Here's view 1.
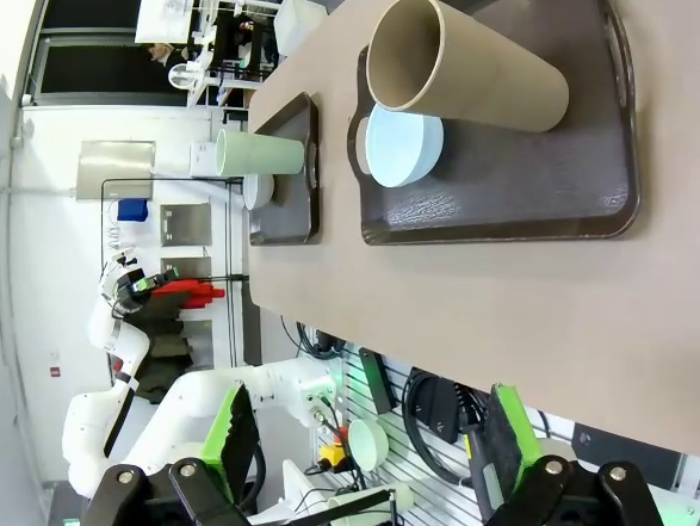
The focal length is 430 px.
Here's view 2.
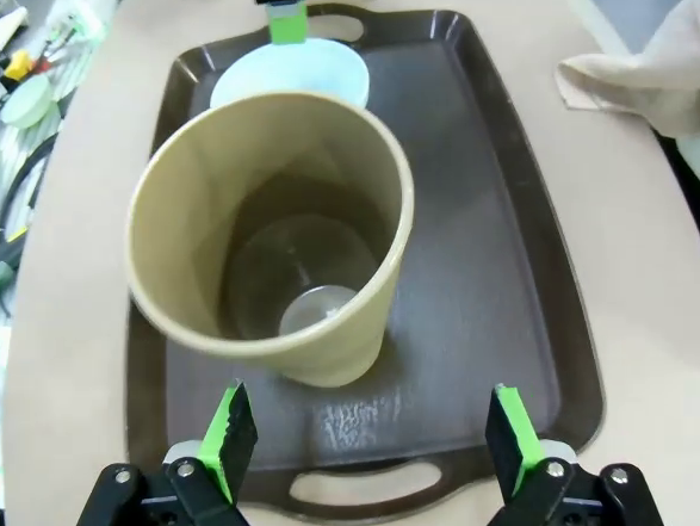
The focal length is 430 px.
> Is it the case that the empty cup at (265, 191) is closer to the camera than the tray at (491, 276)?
Yep.
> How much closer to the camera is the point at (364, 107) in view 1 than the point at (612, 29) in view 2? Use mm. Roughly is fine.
1006 millimetres.
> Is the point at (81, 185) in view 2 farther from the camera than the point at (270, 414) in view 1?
Nope.
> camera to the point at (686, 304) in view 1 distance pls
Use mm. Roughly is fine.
246 millimetres.
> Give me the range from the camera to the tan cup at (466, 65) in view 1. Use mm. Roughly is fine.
248 millimetres.
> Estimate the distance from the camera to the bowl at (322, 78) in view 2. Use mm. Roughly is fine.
289 millimetres.
